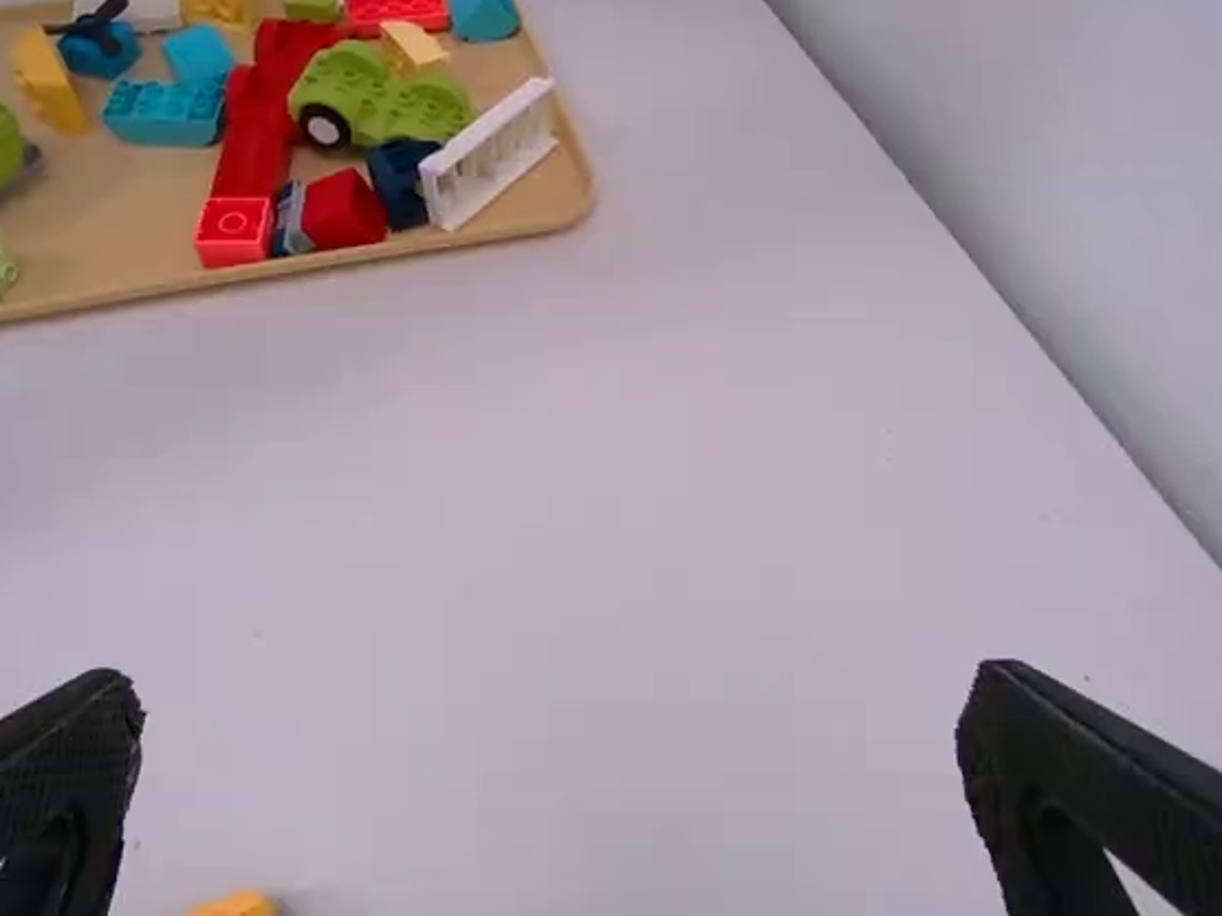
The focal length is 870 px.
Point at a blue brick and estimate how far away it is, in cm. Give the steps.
Position in the image: (199, 56)
Edge pixels: (172, 67), (226, 43)
Size in the image = sqrt((226 - 172)^2 + (67 - 43)^2) = 59 px
Physical size: about 3.4 cm
Depth = focal length * physical size / size in the image = 870 * 3.4 / 59 = 50.1 cm
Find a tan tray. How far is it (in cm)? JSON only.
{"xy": [100, 232], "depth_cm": 44.6}
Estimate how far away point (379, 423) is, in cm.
38.9
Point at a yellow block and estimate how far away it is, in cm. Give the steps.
Position in the image: (36, 62)
Edge pixels: (22, 33), (67, 131)
Size in the image = sqrt((67 - 22)^2 + (131 - 33)^2) = 108 px
Physical size: about 6.2 cm
Depth = focal length * physical size / size in the image = 870 * 6.2 / 108 = 49.9 cm
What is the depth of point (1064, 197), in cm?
43.0
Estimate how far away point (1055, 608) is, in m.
0.352
